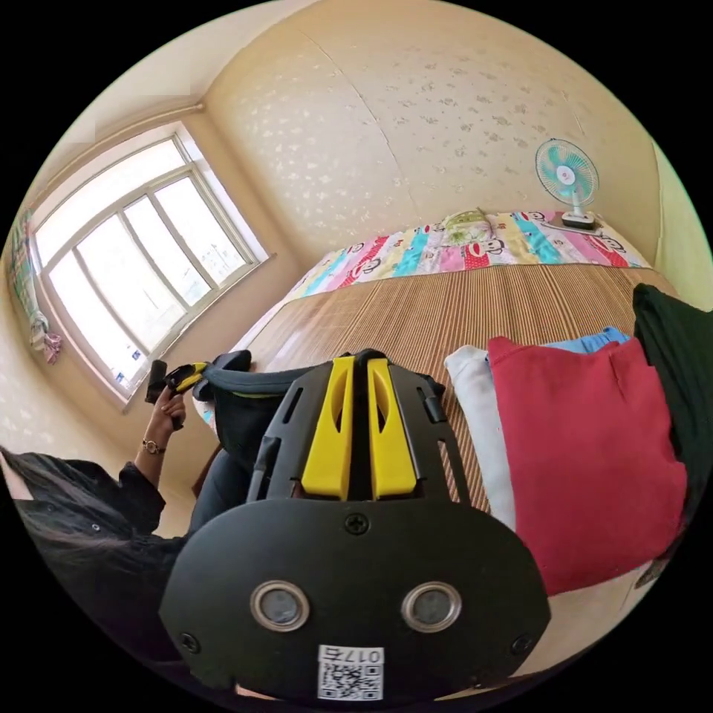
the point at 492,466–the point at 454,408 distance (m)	0.15
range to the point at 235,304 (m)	1.55
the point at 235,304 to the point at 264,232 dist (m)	0.80
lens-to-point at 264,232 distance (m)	1.67
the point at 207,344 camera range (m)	1.39
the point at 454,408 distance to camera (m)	0.37
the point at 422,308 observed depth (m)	0.64
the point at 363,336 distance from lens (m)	0.67
